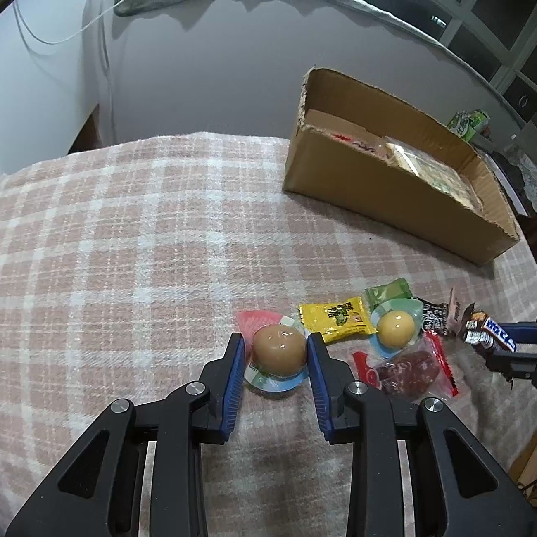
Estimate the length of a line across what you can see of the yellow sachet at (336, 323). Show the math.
True size: about 2.3 cm
Edges: (334, 302), (339, 339)
Size in the image = sqrt((339 - 334)^2 + (339 - 302)^2) = 37 px
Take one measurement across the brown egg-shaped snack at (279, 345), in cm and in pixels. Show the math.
True size: about 2.4 cm
Edges: (279, 324), (279, 376)
Size in the image = 376 - 324 = 52 px
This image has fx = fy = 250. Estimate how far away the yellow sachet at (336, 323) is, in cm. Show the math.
Distance = focal length * true size / size in the image = 250 * 2.3 / 37 = 15.5 cm
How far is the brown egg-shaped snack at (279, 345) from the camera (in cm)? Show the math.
Distance = focal length * true size / size in the image = 250 * 2.4 / 52 = 11.5 cm
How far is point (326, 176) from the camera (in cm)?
17.3
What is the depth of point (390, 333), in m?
0.15
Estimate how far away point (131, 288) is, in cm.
13.8
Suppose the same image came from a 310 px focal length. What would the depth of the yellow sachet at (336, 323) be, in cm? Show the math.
Distance = focal length * true size / size in the image = 310 * 2.3 / 37 = 19.3 cm
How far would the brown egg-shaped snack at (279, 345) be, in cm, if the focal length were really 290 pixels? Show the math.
Distance = focal length * true size / size in the image = 290 * 2.4 / 52 = 13.4 cm
